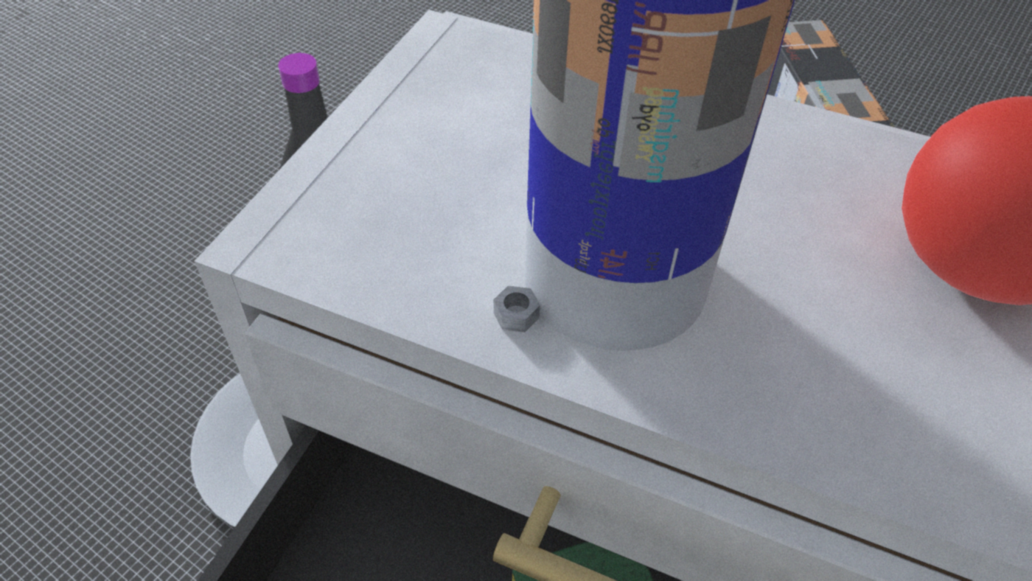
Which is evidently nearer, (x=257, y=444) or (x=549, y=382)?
(x=549, y=382)

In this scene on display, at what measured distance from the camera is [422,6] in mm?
1282

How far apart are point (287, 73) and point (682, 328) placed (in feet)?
1.49

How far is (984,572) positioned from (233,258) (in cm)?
30.4

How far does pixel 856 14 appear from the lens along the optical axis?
128.7cm

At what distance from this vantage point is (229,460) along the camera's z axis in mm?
769

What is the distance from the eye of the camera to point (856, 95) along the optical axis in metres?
0.64

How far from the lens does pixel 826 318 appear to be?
338mm

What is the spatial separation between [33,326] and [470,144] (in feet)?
2.23

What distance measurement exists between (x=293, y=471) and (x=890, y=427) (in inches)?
10.82

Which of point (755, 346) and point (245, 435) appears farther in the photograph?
point (245, 435)

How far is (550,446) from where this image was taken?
0.32m

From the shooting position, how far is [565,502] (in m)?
0.34

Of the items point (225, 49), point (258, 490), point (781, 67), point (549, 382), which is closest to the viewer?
point (549, 382)

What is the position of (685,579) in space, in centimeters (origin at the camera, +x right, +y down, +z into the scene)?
(7.0, 12.0, 34.9)

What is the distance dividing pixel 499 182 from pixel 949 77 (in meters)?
1.04

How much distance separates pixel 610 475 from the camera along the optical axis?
1.031 ft

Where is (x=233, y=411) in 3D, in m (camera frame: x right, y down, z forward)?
(-0.268, 0.114, 0.797)

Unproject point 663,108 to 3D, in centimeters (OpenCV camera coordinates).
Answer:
(4.2, -5.2, 23.8)

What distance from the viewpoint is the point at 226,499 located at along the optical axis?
0.74 meters

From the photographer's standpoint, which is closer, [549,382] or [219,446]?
[549,382]

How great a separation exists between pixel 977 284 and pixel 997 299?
13 mm

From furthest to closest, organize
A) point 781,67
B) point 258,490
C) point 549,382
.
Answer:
point 258,490
point 781,67
point 549,382
